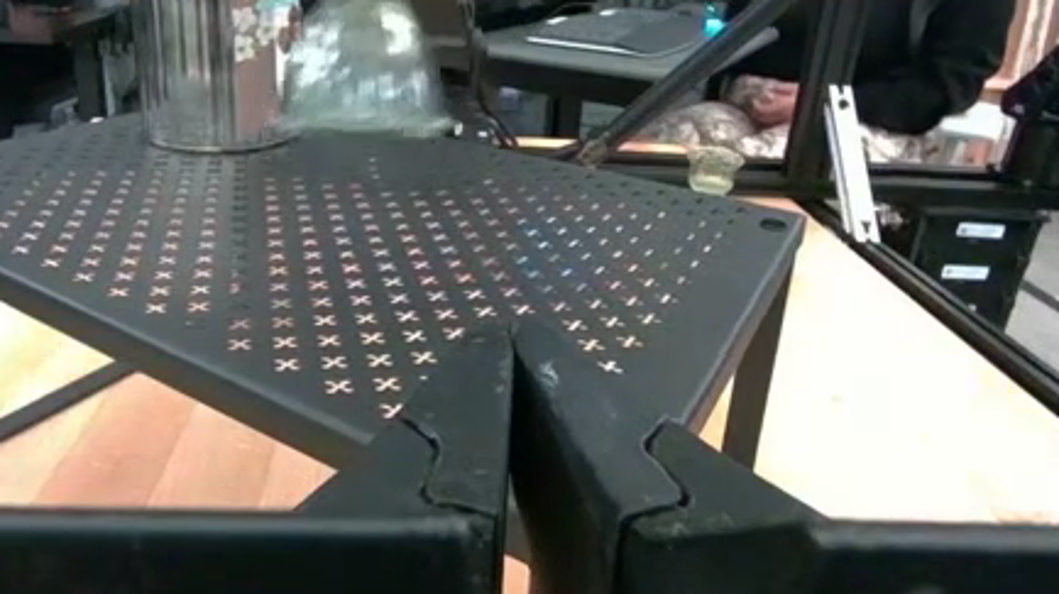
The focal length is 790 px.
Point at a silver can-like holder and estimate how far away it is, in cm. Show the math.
Pixel: (214, 37)
Edges: (135, 41), (284, 41)
Span in pixels = 284 - 135 = 149 px
Real span: about 6.7 cm
Depth = focal length * real span / span in pixels = 790 * 6.7 / 149 = 35.5 cm
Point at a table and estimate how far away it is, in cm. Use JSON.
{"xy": [617, 67], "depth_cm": 119.8}
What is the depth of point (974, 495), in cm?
39.2
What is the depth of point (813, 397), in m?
0.471
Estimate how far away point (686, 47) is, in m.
1.308
